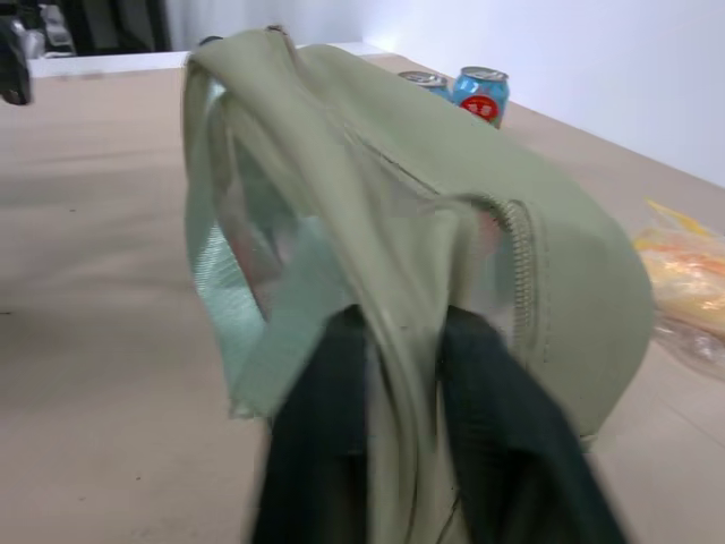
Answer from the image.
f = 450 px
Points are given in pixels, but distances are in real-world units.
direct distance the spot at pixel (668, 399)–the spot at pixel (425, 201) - 0.236 metres
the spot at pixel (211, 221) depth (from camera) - 0.202 metres
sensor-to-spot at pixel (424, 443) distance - 0.082 metres
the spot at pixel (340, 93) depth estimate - 0.170 metres
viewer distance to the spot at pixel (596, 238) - 0.108 metres
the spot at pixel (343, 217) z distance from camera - 0.101 metres
